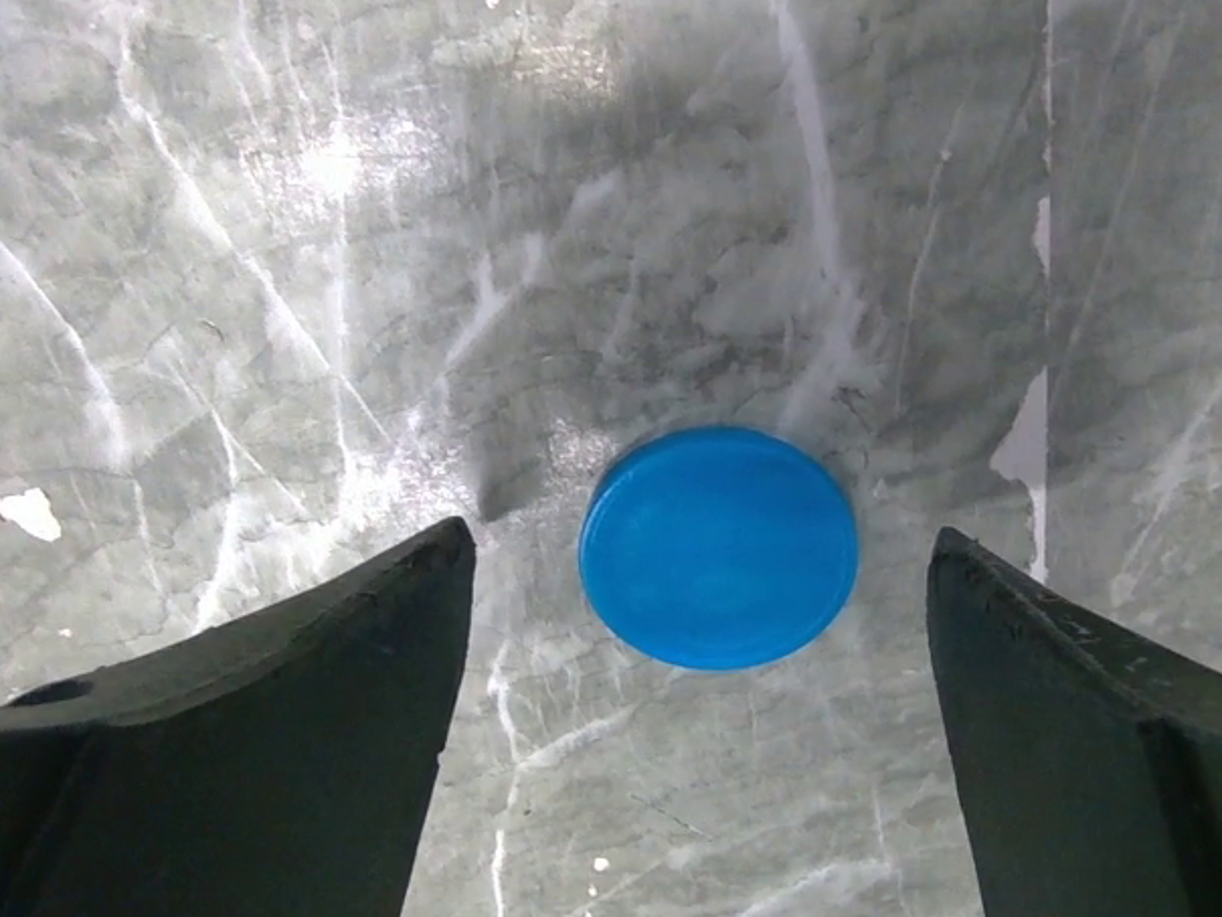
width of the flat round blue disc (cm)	5.0
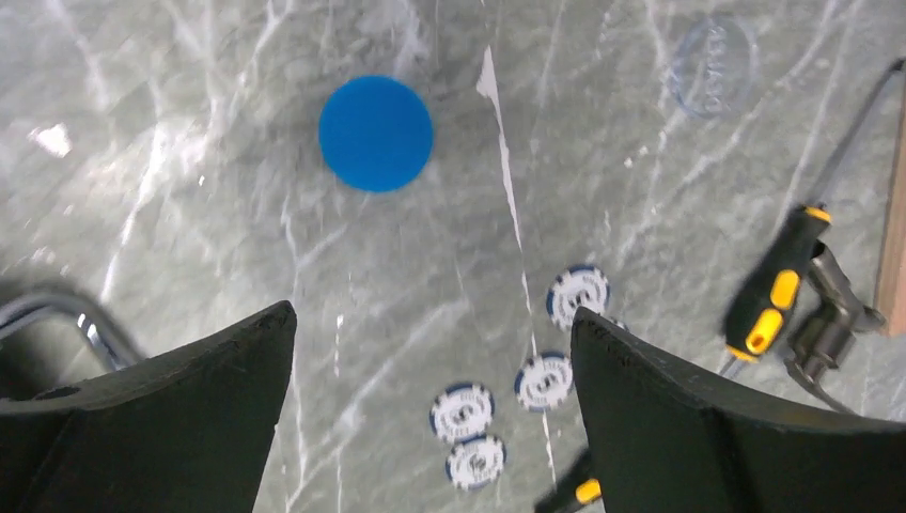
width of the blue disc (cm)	5.1
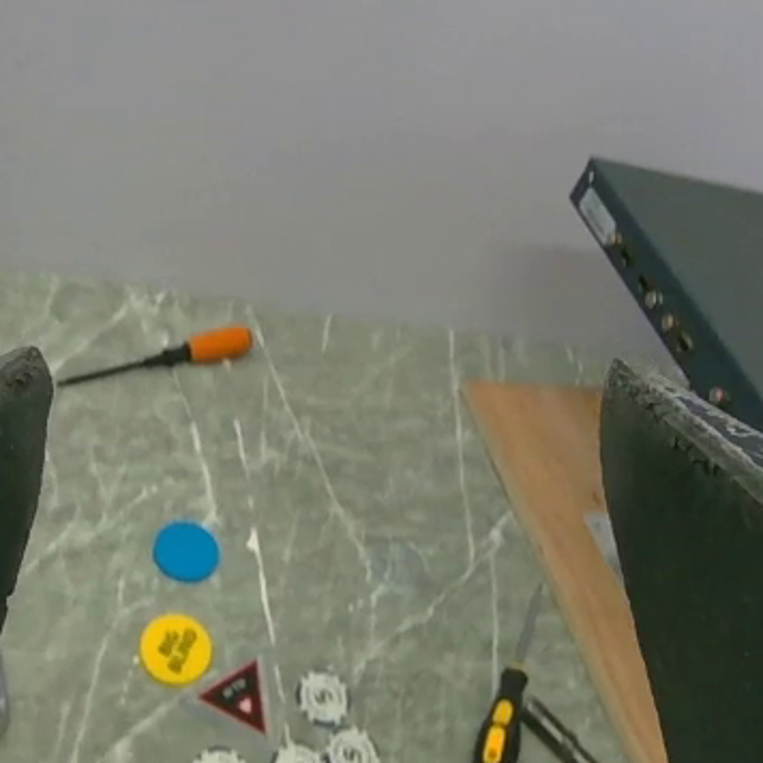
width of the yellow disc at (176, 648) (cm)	5.0
